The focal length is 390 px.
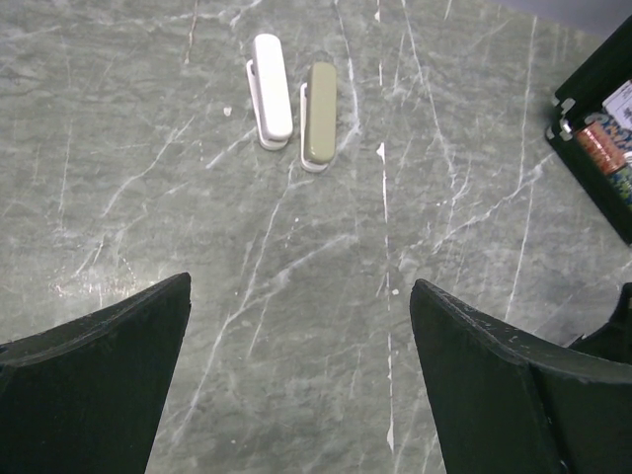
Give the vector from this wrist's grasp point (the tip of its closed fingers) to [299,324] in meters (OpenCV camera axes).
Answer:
(-0.008, 0.063, 0.218)

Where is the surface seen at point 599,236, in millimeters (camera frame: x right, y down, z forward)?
(386, -4, 517)

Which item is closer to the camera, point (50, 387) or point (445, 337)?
point (50, 387)

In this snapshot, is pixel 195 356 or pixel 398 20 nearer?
pixel 195 356

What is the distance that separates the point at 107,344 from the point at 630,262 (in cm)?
64.6

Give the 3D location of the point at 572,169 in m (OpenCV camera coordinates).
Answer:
(0.356, -0.097, 0.528)

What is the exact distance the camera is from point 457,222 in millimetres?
453

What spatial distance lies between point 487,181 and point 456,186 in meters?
0.05

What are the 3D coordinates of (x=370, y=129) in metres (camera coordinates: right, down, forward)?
(0.065, -0.128, 0.450)

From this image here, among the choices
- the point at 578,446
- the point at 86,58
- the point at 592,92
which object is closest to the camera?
the point at 578,446

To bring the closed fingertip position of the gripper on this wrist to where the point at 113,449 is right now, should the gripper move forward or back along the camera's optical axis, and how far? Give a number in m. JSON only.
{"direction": "back", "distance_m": 0.056}

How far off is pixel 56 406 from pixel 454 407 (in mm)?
91

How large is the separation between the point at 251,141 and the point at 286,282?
151 millimetres

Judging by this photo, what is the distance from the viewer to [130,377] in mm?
103

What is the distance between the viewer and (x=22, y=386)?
6.5 centimetres

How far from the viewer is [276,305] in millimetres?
366

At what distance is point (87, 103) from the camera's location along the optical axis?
36.1cm

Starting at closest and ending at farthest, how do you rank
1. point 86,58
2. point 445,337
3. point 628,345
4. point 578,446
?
1. point 578,446
2. point 445,337
3. point 628,345
4. point 86,58

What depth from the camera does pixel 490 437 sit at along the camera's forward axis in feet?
0.27

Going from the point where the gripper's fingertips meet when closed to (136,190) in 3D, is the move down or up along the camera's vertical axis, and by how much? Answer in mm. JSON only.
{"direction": "up", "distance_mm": 63}

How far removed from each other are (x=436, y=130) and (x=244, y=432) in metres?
0.40

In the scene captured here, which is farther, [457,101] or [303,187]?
[457,101]

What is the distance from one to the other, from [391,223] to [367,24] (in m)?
0.27

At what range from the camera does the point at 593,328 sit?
1.554 ft

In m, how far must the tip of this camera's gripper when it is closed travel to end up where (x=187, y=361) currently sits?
0.23

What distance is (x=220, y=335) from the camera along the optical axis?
1.131 ft

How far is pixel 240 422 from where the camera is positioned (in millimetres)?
331
